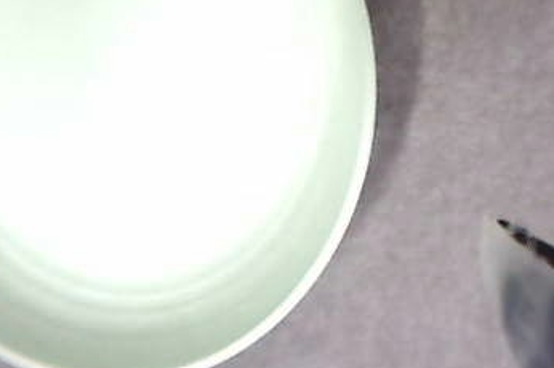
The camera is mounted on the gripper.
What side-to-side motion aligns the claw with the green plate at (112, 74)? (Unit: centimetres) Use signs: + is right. -5.2
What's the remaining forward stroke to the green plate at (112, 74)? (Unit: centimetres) 14.7
